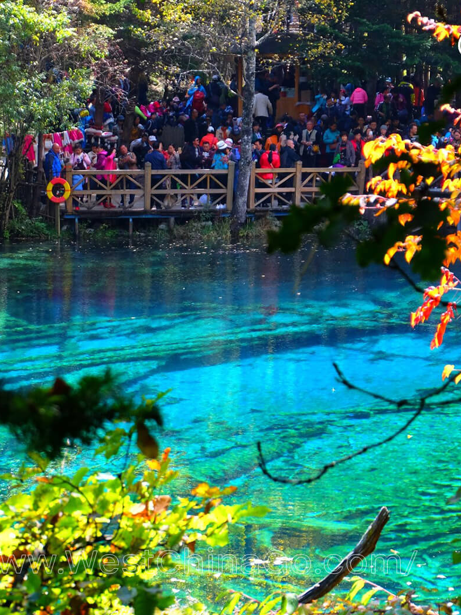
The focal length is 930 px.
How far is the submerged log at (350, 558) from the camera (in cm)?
271.9
